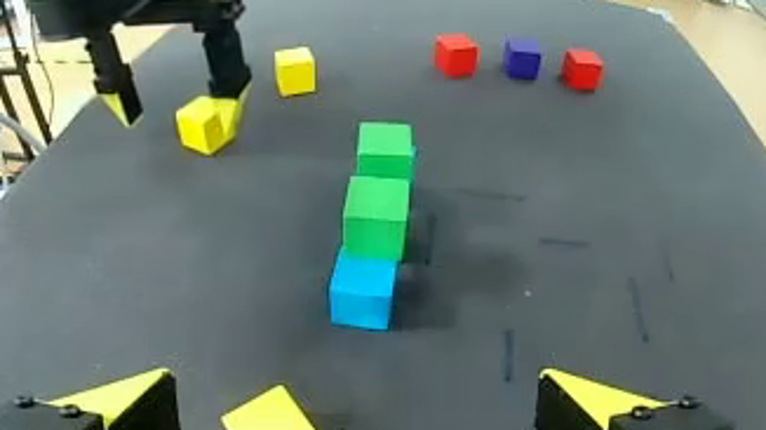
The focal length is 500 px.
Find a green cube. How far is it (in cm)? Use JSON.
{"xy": [377, 203], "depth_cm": 23.8}
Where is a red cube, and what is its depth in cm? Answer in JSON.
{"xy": [457, 55], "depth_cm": 43.9}
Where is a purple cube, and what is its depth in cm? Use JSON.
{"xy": [525, 57], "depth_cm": 44.3}
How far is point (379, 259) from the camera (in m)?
0.25
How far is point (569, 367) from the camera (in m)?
0.24
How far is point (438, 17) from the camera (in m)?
0.56
